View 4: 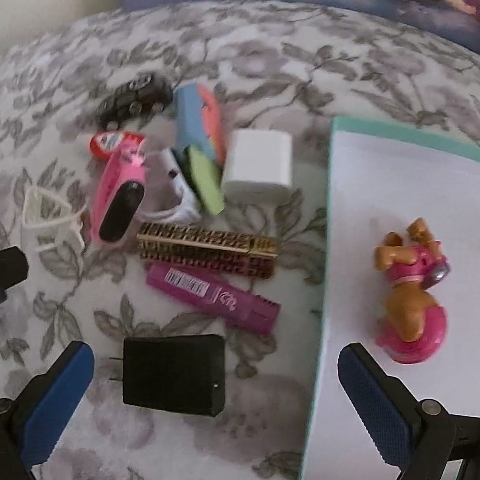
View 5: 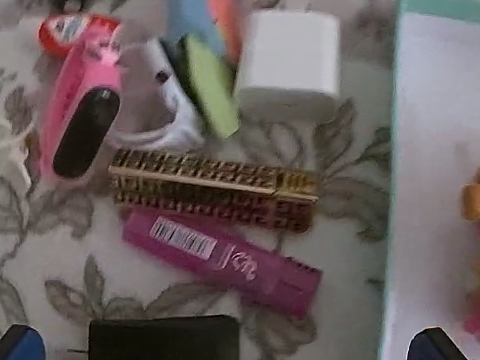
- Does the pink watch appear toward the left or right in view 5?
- left
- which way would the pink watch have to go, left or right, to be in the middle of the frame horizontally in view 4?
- right
